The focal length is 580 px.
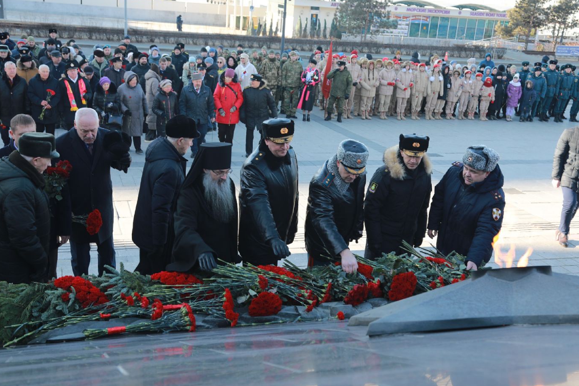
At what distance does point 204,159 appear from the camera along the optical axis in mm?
4190

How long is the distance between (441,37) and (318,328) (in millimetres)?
57815

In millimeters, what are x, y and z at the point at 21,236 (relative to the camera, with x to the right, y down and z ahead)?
(-1900, 305, 4093)

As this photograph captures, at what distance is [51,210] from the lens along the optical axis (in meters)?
4.76

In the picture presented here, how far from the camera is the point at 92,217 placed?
205 inches

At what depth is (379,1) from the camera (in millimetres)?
44380

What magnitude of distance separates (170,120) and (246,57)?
10.2 m

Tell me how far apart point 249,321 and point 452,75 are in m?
16.3

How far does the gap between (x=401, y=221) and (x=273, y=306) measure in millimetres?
2212

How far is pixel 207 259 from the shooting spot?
366cm

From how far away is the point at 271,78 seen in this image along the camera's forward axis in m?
16.3

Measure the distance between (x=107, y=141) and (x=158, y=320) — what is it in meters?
2.69

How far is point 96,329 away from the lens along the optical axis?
289 cm

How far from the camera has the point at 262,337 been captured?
2.56 m

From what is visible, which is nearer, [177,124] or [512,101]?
[177,124]

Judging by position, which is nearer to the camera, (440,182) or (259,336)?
(259,336)

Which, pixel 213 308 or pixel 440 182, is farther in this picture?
pixel 440 182

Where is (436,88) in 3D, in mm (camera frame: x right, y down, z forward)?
(4550, -3219, 17730)

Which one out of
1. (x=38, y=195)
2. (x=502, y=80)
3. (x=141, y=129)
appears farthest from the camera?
(x=502, y=80)

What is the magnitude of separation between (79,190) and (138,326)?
2.71 metres

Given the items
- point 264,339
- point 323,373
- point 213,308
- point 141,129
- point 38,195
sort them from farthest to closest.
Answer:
point 141,129
point 38,195
point 213,308
point 264,339
point 323,373

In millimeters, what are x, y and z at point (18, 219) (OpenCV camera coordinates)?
(-1896, 186, 4045)

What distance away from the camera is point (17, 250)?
4.20m
